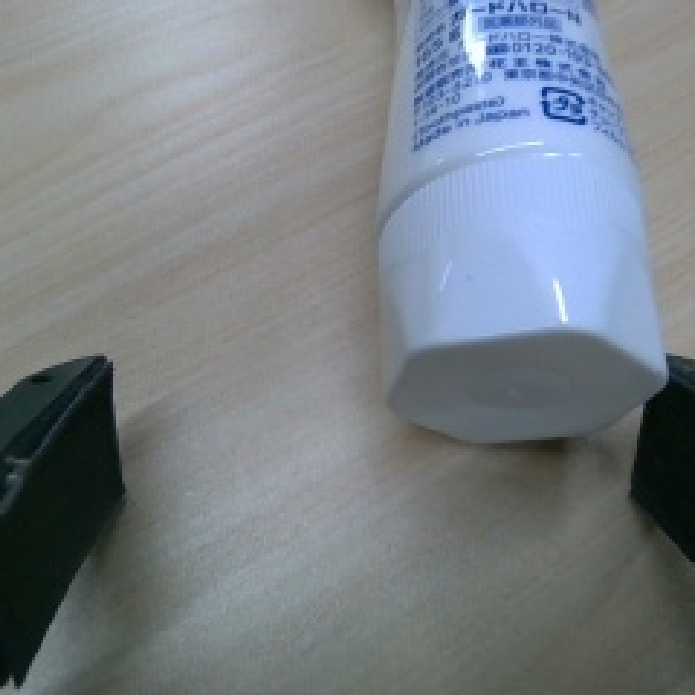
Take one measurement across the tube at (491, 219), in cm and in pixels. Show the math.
Physical span ≈ 3.4 cm
Edges: (381, 223), (642, 214)
Apparent span = √((642 - 381)² + (223 - 214)²) = 261 px
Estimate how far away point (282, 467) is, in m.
0.107
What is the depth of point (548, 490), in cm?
10.6
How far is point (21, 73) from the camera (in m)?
0.145
